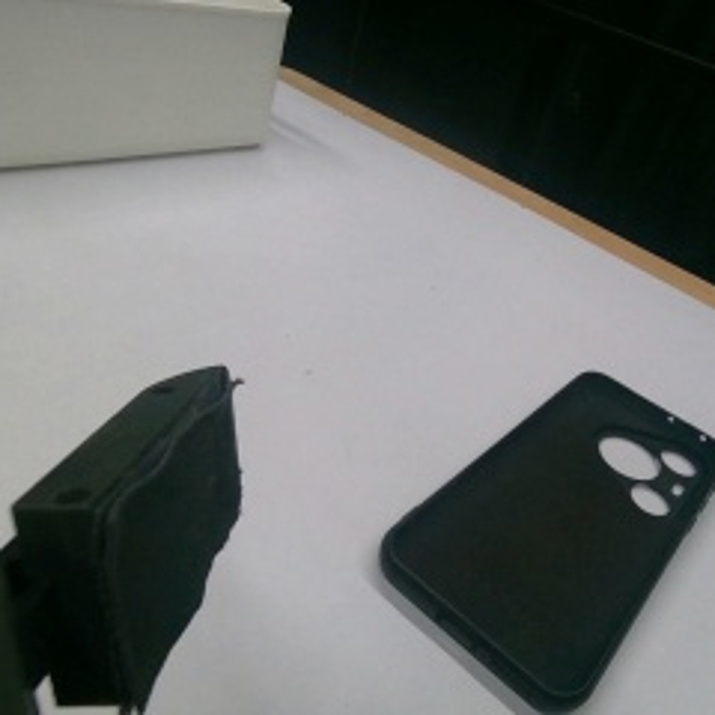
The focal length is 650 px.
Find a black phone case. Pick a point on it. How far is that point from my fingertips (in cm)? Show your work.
Where the fingertips would meet: at (487, 395), depth ≈ 11.2 cm
Black phone case: at (528, 558), depth ≈ 22.6 cm
Ahead = object depth - fingertip depth = 22.6 - 11.2 = 11.4 cm
Right of the fingertips ≈ 2.3 cm
Down from the fingertips ≈ 6.4 cm
Total distance = sqrt(ahead^2 + right^2 + down^2) = sqrt(11.4^2 + 2.3^2 + 6.4^2) = 13.3 cm
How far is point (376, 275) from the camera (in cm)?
36.5
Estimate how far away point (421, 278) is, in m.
0.38
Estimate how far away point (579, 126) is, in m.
1.60
